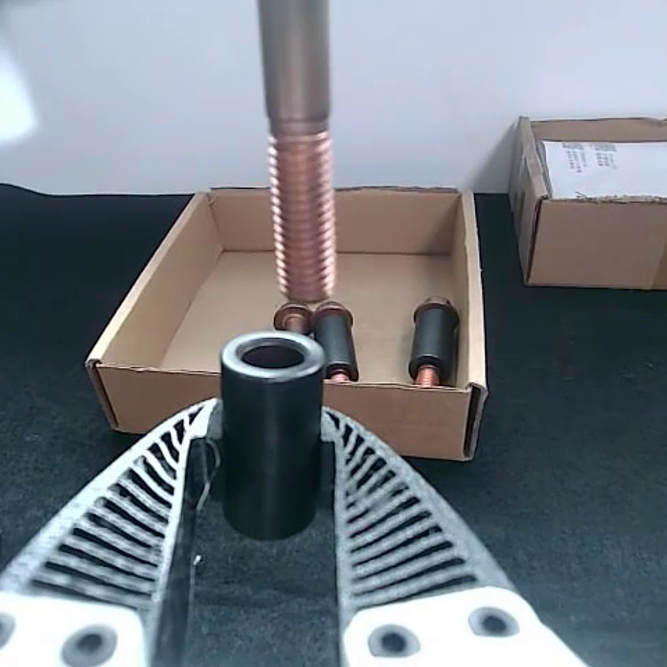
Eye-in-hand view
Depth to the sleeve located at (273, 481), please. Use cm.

12 centimeters

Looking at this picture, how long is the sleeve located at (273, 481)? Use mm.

40 millimeters

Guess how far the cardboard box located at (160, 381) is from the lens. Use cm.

24 centimeters

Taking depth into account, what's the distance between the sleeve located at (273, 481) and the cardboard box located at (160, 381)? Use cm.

13 centimeters

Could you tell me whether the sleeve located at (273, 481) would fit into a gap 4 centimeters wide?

yep

